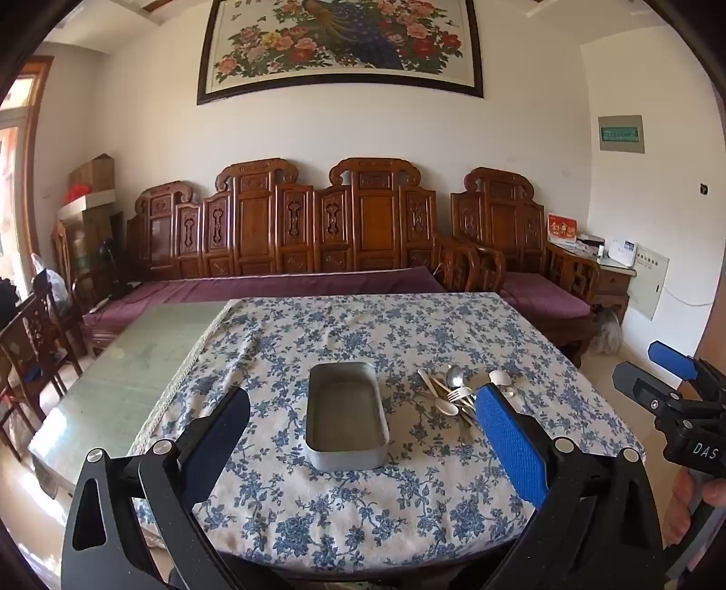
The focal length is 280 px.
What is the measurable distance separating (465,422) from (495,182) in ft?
5.153

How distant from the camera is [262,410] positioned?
474mm

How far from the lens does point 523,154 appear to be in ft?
4.696

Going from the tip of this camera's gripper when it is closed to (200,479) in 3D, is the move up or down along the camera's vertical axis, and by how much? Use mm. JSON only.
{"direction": "down", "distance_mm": 20}

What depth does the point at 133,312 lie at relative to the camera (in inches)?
41.94

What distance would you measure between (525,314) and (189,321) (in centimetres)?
131.4

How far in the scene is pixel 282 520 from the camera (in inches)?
11.15

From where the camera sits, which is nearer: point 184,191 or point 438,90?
point 438,90

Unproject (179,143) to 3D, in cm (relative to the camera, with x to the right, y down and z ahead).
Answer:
(-119.6, -108.2, 128.9)

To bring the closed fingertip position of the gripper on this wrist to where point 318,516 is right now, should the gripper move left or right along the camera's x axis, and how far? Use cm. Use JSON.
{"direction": "left", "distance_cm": 5.8}

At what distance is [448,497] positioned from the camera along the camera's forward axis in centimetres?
31.8

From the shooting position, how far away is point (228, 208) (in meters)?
1.455

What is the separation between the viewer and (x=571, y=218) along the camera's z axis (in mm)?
1511

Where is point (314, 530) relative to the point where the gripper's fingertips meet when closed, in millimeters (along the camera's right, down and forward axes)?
(-62, 253, 144)

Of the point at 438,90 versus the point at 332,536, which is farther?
the point at 438,90

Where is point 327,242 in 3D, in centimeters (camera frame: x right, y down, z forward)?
(-19.8, -37.2, 152.8)

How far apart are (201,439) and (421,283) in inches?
52.25

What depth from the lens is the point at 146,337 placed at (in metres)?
0.682

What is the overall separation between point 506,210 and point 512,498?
1.668 meters

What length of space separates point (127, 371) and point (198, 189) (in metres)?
1.369

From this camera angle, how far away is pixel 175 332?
0.717 metres

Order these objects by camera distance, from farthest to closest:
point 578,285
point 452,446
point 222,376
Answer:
point 578,285, point 222,376, point 452,446

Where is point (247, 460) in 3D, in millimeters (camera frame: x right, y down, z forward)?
(-182, 241, 368)

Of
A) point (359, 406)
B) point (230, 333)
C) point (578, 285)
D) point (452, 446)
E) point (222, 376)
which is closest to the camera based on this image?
point (452, 446)

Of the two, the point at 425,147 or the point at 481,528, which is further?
the point at 425,147

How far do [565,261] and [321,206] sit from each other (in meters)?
1.487

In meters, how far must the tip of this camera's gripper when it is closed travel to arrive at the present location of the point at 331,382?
0.430
